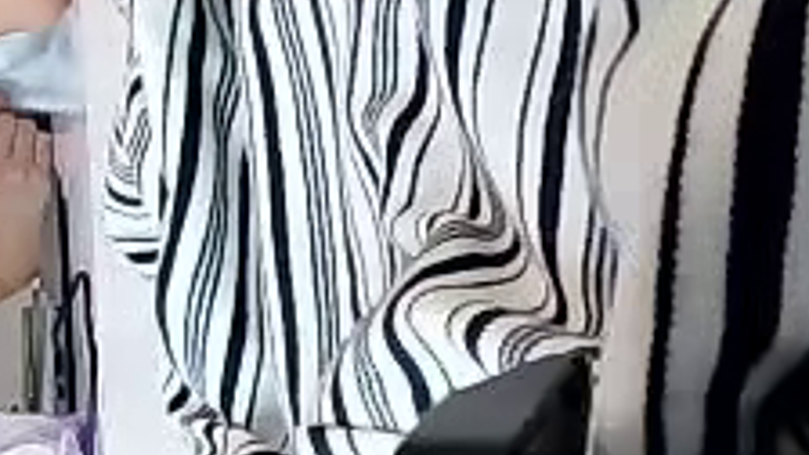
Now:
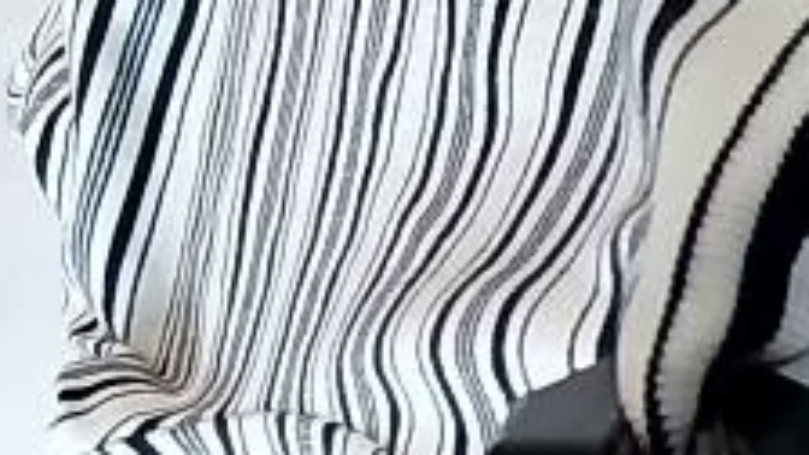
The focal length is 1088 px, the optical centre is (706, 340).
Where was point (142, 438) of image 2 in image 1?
out of view
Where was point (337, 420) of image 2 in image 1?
out of view
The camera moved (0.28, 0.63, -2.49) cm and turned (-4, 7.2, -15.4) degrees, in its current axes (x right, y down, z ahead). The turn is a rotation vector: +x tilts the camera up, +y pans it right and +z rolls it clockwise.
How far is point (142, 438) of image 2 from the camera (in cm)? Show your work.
Match in image 1: out of view, so can't triangulate
Depth by eye ≈ 21.7 cm
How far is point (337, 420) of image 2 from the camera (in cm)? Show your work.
Match in image 1: out of view, so can't triangulate
Depth by eye ≈ 16.6 cm
